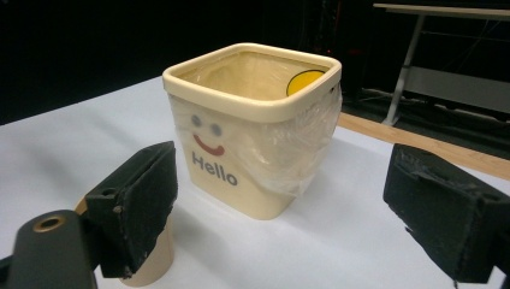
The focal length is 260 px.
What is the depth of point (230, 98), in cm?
22.4
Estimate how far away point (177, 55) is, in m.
1.116
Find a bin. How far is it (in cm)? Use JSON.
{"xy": [258, 141], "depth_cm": 22.9}
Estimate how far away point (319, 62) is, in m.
0.319
